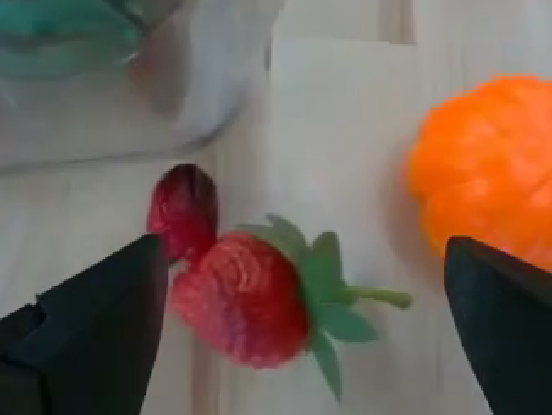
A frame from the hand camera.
| the red strawberry seen at (183, 209) measured length | 2.4 cm. |
| the red strawberry seen at (183, 209)_width | 1.6 cm. |
| range to the red strawberry seen at (183, 209) | 13.2 cm. |
